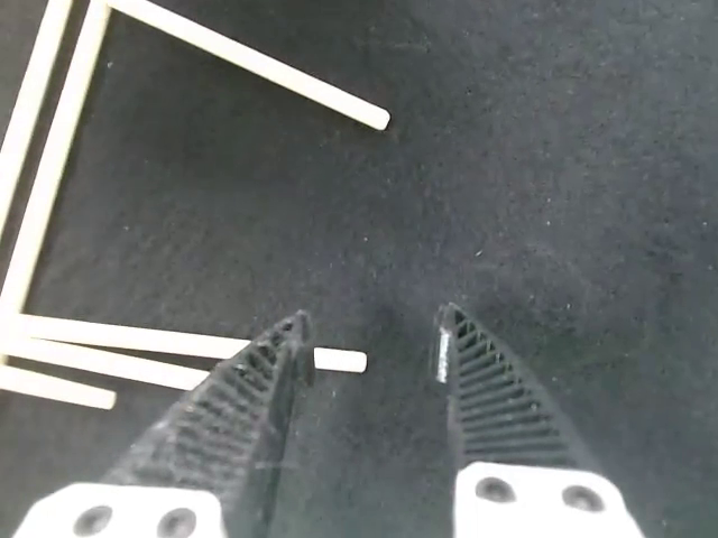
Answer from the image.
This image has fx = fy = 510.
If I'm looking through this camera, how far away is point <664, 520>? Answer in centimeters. 15.1 cm.
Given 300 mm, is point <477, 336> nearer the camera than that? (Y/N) Y.
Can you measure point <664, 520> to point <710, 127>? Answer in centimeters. 12.5 cm.
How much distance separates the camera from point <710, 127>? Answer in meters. 0.167 m.
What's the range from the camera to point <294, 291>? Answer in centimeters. 15.4 cm.
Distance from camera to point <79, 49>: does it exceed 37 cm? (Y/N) N.
